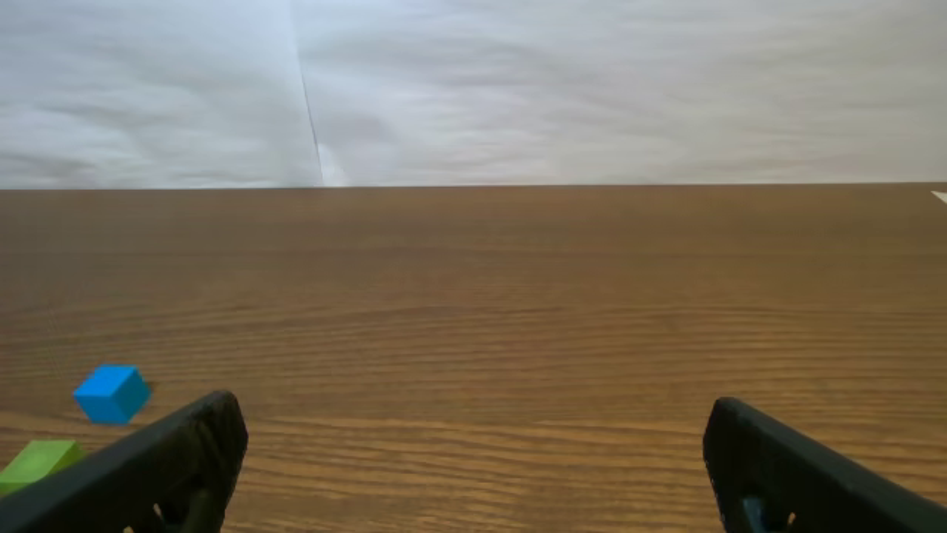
Q: Which direction, right or left, would a camera pan that heads away from the small green cube @ (48, 456)?
A: right
Q: Would a rightward sideways sweep of the gripper, in the camera's view, be the direction that could clip the small green cube @ (48, 456)?
A: no
